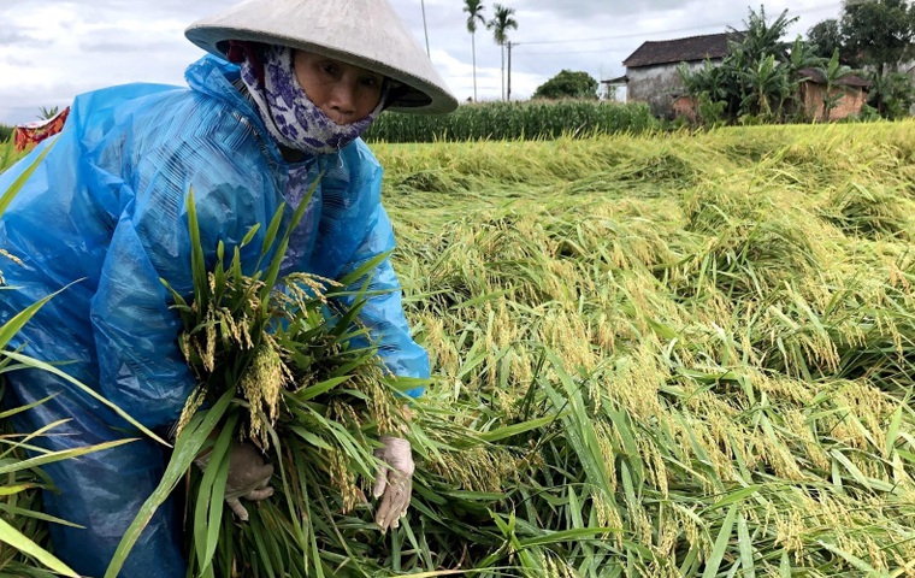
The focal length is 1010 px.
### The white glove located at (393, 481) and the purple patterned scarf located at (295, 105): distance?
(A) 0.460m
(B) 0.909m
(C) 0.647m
C

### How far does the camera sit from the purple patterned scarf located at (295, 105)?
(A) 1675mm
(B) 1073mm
A

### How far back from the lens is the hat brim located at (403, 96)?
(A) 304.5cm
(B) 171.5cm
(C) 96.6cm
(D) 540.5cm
B

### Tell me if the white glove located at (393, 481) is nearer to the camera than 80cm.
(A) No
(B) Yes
A

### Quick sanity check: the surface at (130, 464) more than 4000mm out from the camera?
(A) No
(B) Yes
A

